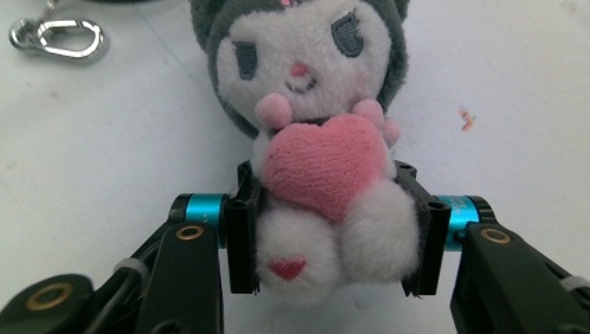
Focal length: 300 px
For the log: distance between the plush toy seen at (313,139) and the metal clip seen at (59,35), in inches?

6.9 in.

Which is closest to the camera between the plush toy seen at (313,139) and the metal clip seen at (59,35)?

The plush toy.

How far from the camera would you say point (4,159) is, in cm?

14.6 cm.

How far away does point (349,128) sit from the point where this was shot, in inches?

3.0 in.

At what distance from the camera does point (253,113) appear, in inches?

3.4 in.

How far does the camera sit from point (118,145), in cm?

14.5 cm.

